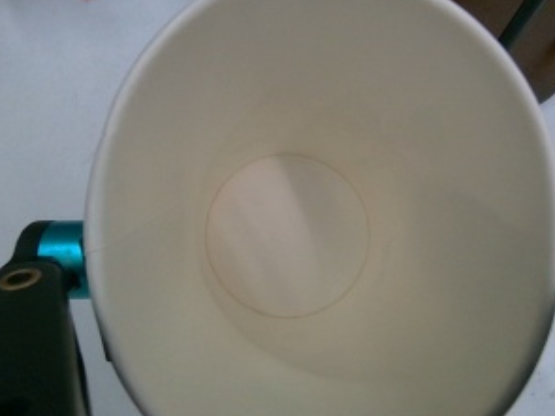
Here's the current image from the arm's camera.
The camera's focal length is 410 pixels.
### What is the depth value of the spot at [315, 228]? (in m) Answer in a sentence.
Measured from the camera, the spot at [315, 228] is 0.105 m away.

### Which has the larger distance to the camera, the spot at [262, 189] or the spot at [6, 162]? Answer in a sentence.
Between the spot at [262, 189] and the spot at [6, 162], the more distant from the lens is the spot at [6, 162].

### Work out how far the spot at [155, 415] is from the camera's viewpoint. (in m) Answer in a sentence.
The spot at [155, 415] has a depth from the camera of 0.061 m.

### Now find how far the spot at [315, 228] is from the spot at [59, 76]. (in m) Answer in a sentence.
The distance separating the spot at [59, 76] and the spot at [315, 228] is roughly 0.174 m.

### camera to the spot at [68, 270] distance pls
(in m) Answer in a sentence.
Measured from the camera, the spot at [68, 270] is 0.074 m away.

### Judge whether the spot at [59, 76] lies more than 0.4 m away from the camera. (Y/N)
N

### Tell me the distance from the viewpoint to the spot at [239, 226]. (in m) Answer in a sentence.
The z-distance from the camera to the spot at [239, 226] is 0.103 m.

